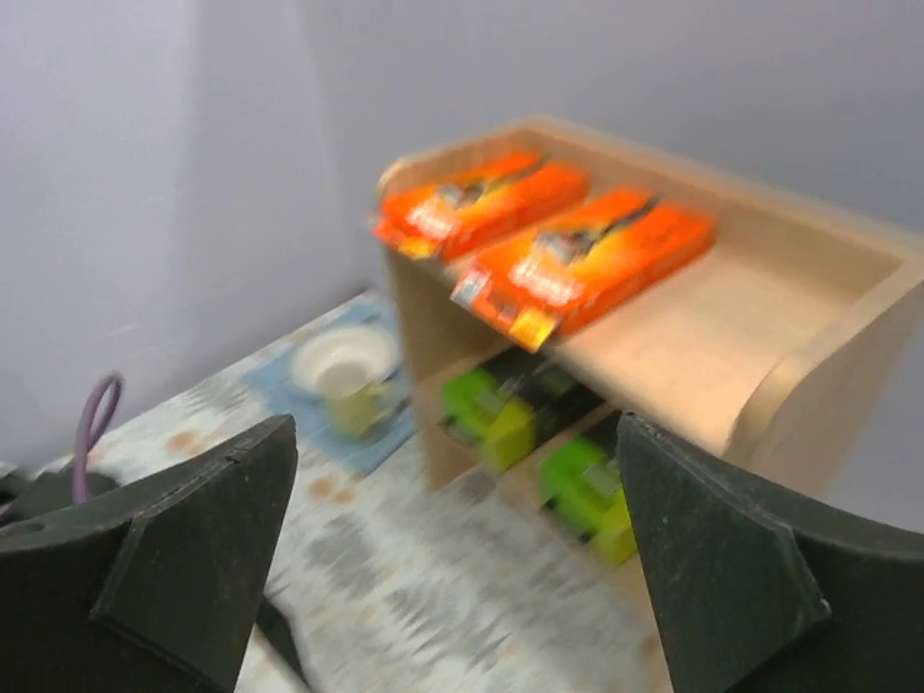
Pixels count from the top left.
(1) If the white plate at x=367, y=345 were slid to the blue cloth at x=361, y=455, which way would it move in the image, down or up?
Solution: down
(2) Toward the blue cloth at x=361, y=455, how far does the yellow mug at x=357, y=403 need to go in each camera direction: left/right, up/down, forward/back?
Solution: right: 0.0 in, down: 3.3 in, forward: 1.4 in
